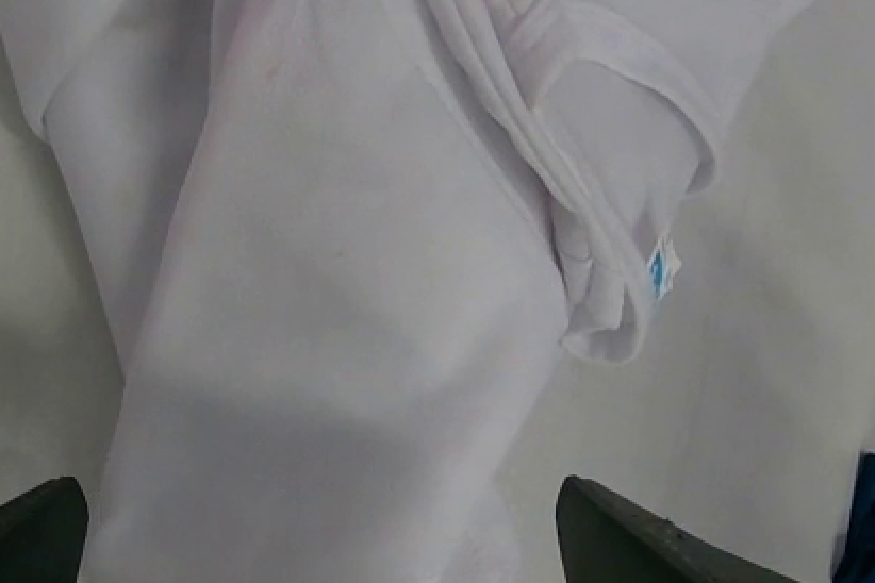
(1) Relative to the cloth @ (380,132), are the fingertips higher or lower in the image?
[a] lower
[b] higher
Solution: [a] lower
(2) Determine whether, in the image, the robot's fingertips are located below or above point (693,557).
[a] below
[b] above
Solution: [b] above
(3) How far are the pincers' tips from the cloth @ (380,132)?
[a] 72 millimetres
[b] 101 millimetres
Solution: [a] 72 millimetres
